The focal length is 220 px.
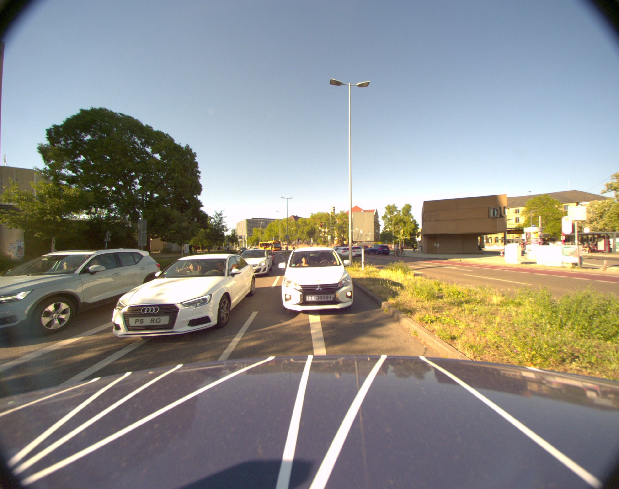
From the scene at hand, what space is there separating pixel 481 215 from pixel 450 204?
381 cm

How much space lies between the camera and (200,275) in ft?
18.8

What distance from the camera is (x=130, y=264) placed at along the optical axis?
6.77m

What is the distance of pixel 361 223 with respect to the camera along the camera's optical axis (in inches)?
467

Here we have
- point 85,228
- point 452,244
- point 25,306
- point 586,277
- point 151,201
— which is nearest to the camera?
point 25,306

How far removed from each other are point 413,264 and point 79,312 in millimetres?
18668

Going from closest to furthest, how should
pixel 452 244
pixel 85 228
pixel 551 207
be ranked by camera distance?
pixel 85 228, pixel 452 244, pixel 551 207

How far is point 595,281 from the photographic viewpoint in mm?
8949

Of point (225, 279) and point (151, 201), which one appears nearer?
point (225, 279)

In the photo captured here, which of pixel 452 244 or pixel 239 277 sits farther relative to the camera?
pixel 452 244

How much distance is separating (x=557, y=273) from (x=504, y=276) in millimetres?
3319

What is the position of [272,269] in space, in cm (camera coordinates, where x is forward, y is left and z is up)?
(1421, 251, -145)

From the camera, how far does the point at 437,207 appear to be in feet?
98.3

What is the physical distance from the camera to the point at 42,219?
930cm

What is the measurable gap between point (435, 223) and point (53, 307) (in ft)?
113

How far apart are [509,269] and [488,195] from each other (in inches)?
758

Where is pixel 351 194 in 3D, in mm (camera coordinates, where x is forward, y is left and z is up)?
(14231, -2669, 3407)

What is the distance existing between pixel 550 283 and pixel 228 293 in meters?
12.1

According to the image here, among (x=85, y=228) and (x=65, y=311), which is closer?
(x=65, y=311)

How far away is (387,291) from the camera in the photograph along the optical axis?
6.38 meters

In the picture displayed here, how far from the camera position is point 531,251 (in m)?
18.9

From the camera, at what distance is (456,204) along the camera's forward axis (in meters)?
29.0

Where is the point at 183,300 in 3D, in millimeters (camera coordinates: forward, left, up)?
(3711, 2168, -923)
